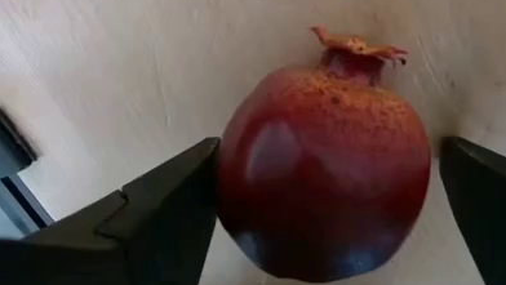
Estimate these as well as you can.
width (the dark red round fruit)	0.04 metres
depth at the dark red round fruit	0.08 metres
